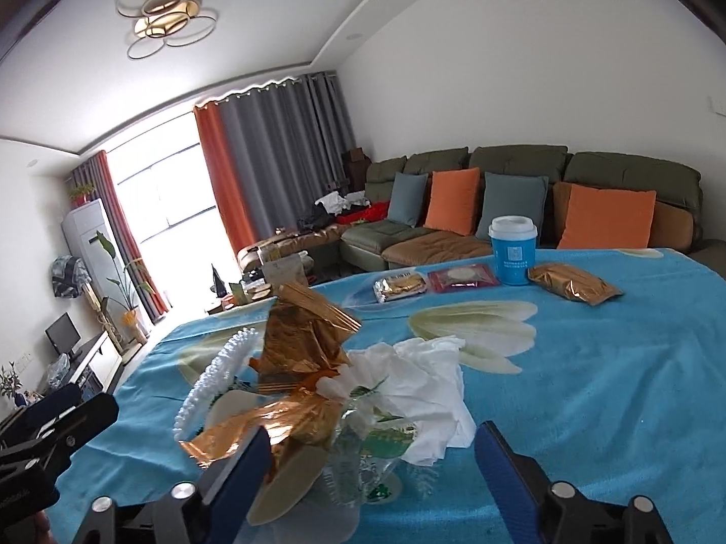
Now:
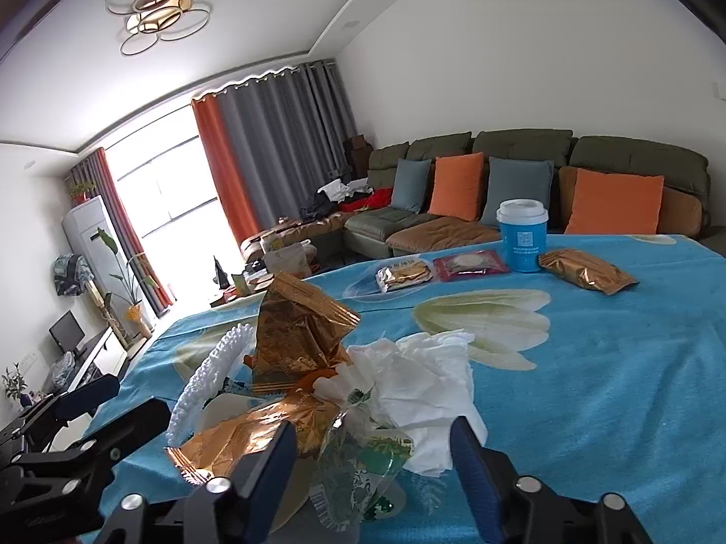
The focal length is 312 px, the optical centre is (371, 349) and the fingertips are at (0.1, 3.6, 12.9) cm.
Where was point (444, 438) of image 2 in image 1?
[437, 431]
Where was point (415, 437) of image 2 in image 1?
[415, 427]
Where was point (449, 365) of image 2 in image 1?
[441, 368]
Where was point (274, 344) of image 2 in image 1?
[280, 347]
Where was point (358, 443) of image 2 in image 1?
[358, 436]
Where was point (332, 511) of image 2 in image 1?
[339, 493]
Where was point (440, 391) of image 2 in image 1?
[433, 389]
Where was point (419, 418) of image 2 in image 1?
[414, 413]
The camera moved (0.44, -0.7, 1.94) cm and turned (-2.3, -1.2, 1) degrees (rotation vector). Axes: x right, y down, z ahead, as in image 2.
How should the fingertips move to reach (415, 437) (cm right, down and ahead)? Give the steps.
Match in image 1: (415, 427)
Lens distortion: small
Corrected for the turn = (415, 427) rotated by (2.3, 1.2, -1) degrees = (422, 413)
Disparity in y = 413 - 437 = -24 px
Pixels from centre = 413 - 349 = 64 px
Depth = (focal length * move down - pixels from centre * move ahead) / disparity = (312 * (-0.7) - 64 * 1.94) / (-24) = (-218.4 - 124.16) / (-24) = -342.56 / (-24) = 14.3 cm
Right of the camera ~ 2.1 cm
Down from the camera ~ 4.2 cm
From the fingertips = (right, down, depth) - fingertips = (2.1, 4.2, 14.3) - (0.1, 3.6, 12.9) = (2.0, 0.6, 1.4) cm
If I closed now, would that point be between the fingertips? maybe
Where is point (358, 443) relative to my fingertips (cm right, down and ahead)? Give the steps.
Match in image 1: (358, 436)
Lens distortion: too large to triangulate
Depth ~ 13.6 cm
Right of the camera = (x - centre x) * depth / focal length = (358 - 371) * 13.6 / 312 = -0.6 cm
Down from the camera = (y - centre y) * depth / focal length = (443 - 349) * 13.6 / 312 = 4.1 cm
From the fingertips = (right, down, depth) - fingertips = (-0.6, 4.1, 13.6) - (0.1, 3.6, 12.9) = (-0.7, 0.5, 0.7) cm
If I closed now, would that point be between the fingertips? maybe
